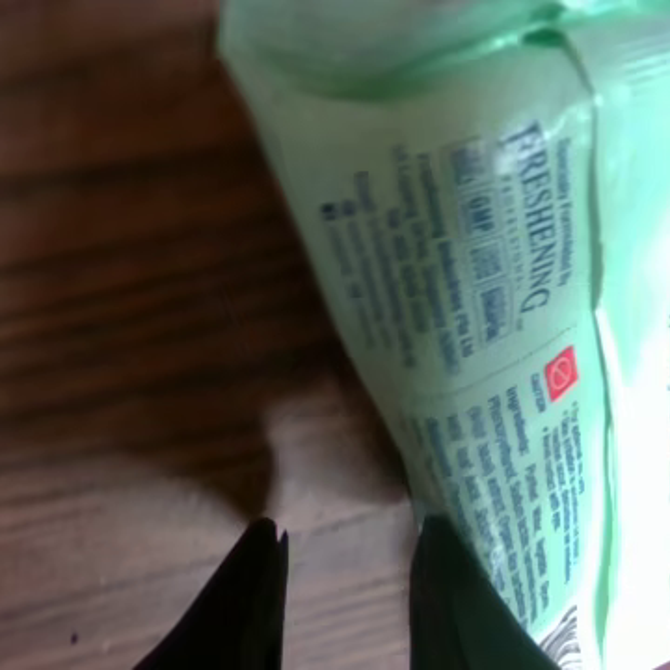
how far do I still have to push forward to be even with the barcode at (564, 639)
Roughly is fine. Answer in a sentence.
That'd be 0.01 m.
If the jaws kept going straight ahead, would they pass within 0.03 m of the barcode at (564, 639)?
no
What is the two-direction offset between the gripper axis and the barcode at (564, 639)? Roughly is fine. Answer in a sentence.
It's 0.04 m right and 0.03 m down.
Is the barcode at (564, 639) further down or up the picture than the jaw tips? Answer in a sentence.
The barcode at (564, 639) is further down in the picture.
